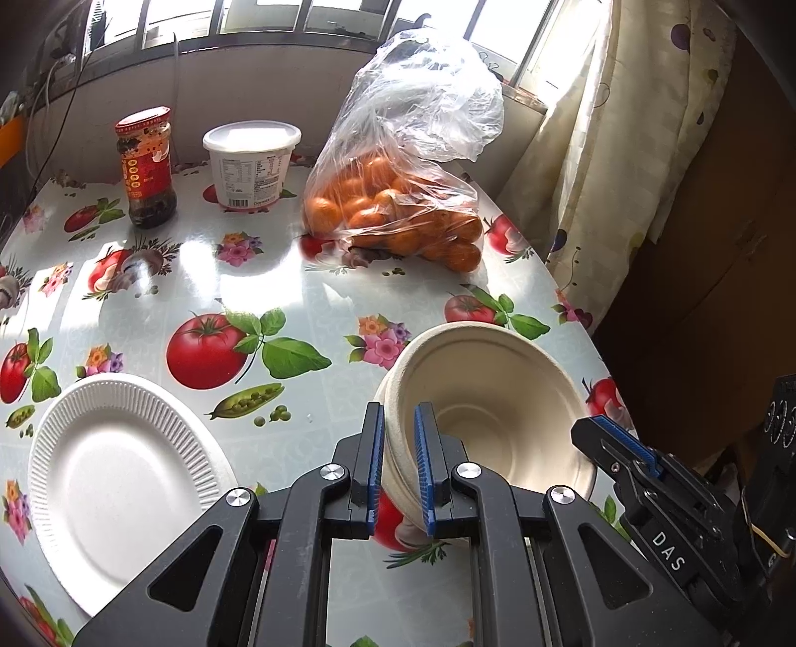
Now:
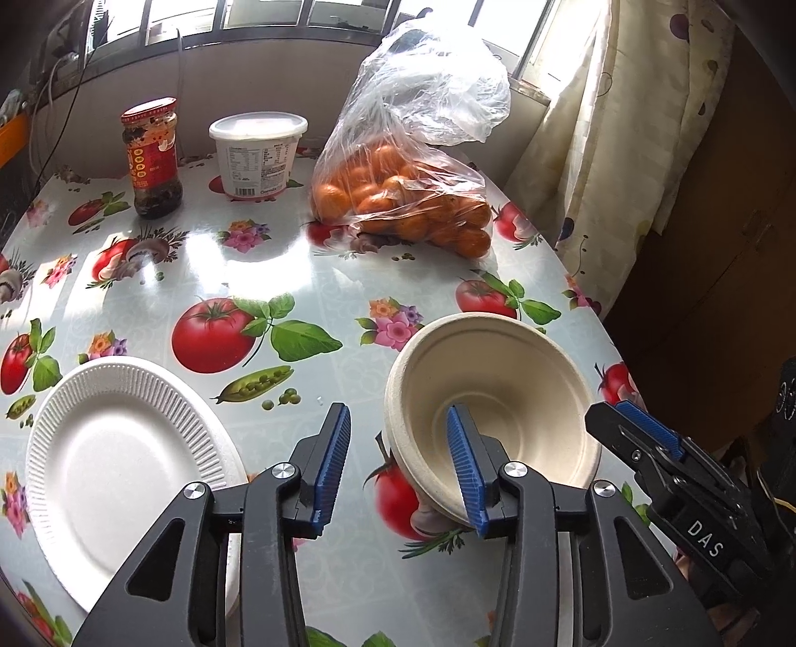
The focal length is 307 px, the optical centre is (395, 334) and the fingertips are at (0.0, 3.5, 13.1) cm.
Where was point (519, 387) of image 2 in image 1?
[512, 401]
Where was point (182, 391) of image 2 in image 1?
[177, 409]
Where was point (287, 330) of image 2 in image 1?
[278, 347]
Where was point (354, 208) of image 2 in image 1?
[346, 223]
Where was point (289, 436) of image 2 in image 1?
[280, 452]
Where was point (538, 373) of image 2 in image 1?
[531, 385]
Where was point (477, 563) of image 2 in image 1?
[457, 573]
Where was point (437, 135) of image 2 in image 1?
[429, 150]
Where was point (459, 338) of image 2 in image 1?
[453, 348]
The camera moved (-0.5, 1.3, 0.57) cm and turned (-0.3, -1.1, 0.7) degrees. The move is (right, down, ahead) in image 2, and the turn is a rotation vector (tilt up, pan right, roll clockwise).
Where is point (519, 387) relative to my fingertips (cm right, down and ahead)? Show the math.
In image 1: (512, 401)
Lens distortion: too large to triangulate
Estimated depth: about 20.6 cm
Right of the camera: about 8.9 cm
Down from the camera: about 3.8 cm
From the fingertips = (right, down, depth) - fingertips = (8.9, 3.8, 20.6) - (0.0, 3.5, 13.1) = (8.9, 0.3, 7.5) cm
Between the fingers? no
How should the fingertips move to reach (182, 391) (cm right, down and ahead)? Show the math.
In image 1: (177, 409)
Lens distortion: too large to triangulate
Estimated depth: about 14.1 cm
Right of the camera: about -12.1 cm
Down from the camera: about 3.2 cm
From the fingertips = (right, down, depth) - fingertips = (-12.1, 3.2, 14.1) - (0.0, 3.5, 13.1) = (-12.1, -0.3, 1.0) cm
Between the fingers? no
